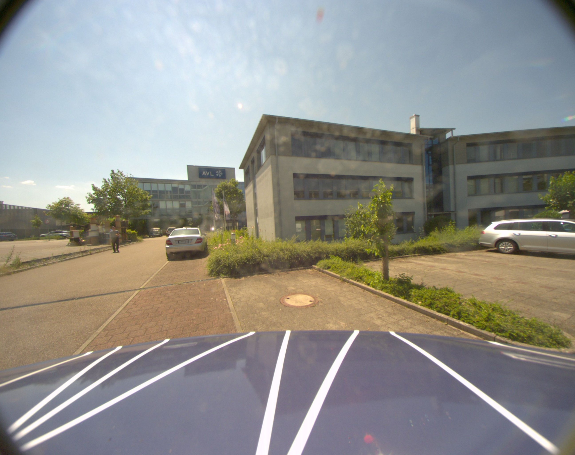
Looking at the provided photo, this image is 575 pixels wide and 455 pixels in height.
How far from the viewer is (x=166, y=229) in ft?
126

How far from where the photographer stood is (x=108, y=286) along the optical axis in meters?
5.83

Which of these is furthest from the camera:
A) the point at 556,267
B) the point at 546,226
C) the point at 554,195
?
the point at 554,195

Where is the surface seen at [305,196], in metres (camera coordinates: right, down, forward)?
(1.29, -2.50, 15.41)

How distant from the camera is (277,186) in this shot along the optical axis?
14.5 m

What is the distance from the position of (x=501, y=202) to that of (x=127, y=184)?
155ft

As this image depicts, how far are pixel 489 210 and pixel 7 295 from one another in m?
31.2

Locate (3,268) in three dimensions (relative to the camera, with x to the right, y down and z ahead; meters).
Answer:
(-12.29, 1.66, 8.70)

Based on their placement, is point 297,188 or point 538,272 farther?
point 297,188

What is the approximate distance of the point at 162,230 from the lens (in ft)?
107

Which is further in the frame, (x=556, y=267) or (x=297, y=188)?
(x=297, y=188)

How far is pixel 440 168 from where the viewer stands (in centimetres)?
2072

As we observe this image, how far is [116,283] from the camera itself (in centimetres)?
611

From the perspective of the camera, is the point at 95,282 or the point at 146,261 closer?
the point at 95,282

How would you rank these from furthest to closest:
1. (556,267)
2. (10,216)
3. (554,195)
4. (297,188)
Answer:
(10,216)
(297,188)
(554,195)
(556,267)

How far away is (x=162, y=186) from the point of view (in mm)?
41112

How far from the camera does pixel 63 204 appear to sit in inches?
1293

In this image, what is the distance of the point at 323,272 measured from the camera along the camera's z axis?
5.99m

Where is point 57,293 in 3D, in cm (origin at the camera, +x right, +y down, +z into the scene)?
(-618, 170, 539)

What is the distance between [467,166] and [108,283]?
91.3ft

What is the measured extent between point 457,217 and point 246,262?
22.6 m

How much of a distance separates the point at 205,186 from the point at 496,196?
4677 cm

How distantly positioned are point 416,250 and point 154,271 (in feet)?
34.9
